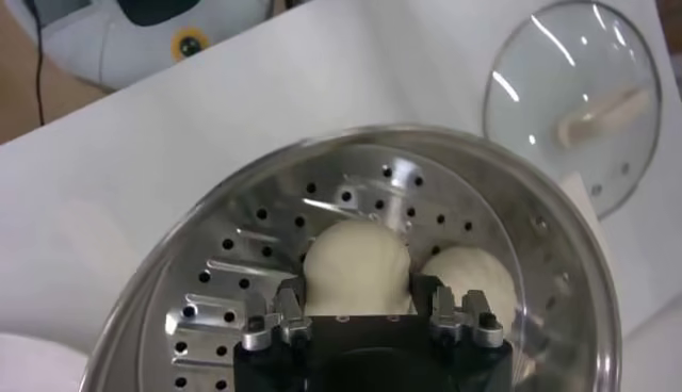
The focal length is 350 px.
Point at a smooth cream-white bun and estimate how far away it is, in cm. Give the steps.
Location: (467, 268)
Edge pixels: (437, 255), (515, 305)
Span in pixels = √((515 - 437)² + (305 - 255)²) = 93 px
Real span ≈ 6.6 cm
Depth = focal length × real span / span in pixels = 350 × 6.6 / 93 = 24.8 cm
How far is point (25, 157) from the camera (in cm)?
31.0
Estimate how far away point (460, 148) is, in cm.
17.8
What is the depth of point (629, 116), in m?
0.405
